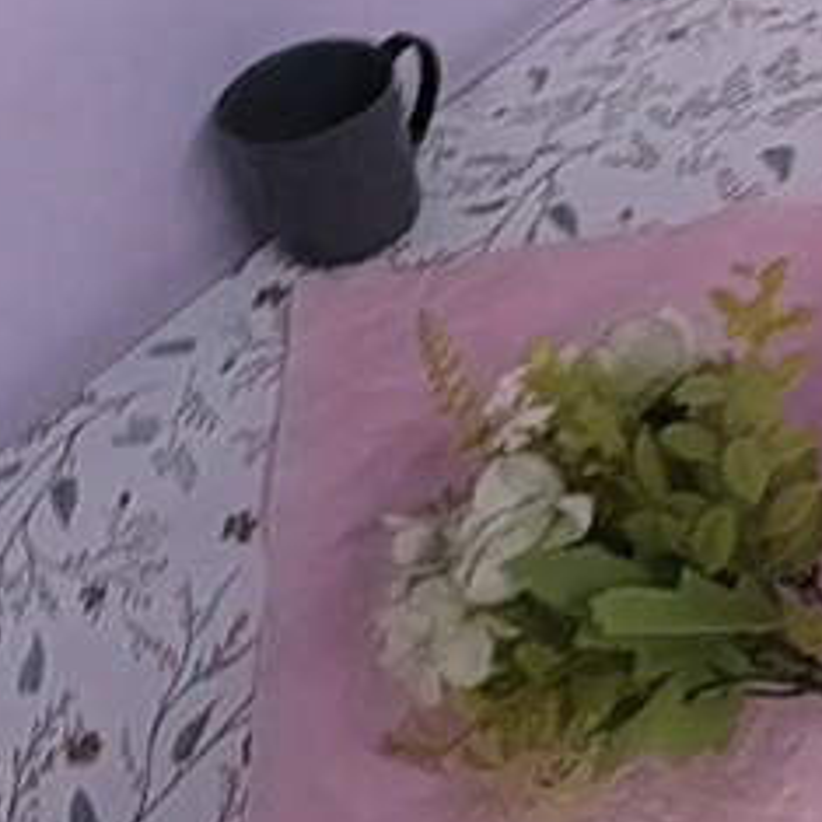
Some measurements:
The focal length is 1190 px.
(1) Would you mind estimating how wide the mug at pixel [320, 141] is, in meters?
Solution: 0.094 m
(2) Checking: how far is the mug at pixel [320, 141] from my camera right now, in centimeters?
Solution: 55.5 cm
